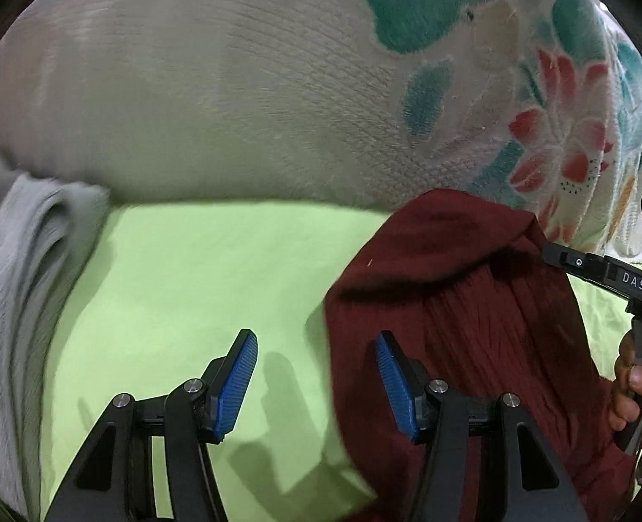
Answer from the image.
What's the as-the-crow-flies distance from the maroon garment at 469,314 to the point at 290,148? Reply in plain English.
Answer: Straight-line distance, the maroon garment at 469,314 to the point at 290,148: 0.147 m.
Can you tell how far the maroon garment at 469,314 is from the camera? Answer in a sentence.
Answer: The range from the camera to the maroon garment at 469,314 is 0.136 m.
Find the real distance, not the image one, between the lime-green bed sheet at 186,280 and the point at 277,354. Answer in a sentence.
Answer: The straight-line distance between the lime-green bed sheet at 186,280 and the point at 277,354 is 0.073 m.
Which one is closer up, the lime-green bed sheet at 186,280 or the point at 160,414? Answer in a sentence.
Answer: Between the point at 160,414 and the lime-green bed sheet at 186,280, the nearer to the camera turns out to be the point at 160,414.
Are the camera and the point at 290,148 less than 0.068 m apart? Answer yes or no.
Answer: no
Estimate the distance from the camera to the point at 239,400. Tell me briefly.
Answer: The depth of the point at 239,400 is 0.085 m.
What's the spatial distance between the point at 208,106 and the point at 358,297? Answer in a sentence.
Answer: The distance of the point at 208,106 from the point at 358,297 is about 0.139 m.
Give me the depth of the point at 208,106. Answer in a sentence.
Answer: The estimated depth of the point at 208,106 from the camera is 0.125 m.
